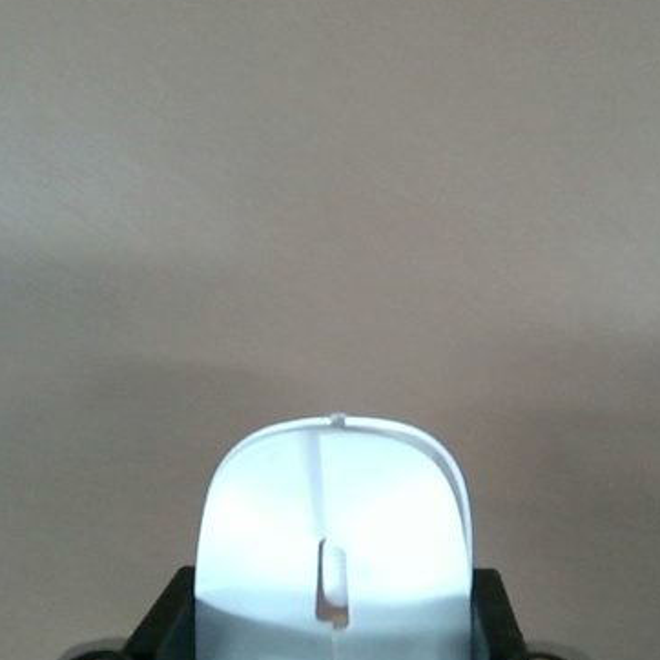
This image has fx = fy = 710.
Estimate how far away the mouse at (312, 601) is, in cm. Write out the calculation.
Actual size ≈ 5.3 cm
Opposite edges: (195, 601), (469, 601)
Apparent size = 469 - 195 = 274 px
Distance = focal length × actual size / apparent size = 710 × 5.3 / 274 = 13.7 cm
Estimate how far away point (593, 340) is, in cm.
26.0
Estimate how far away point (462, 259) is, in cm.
25.9
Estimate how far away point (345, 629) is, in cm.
13.4
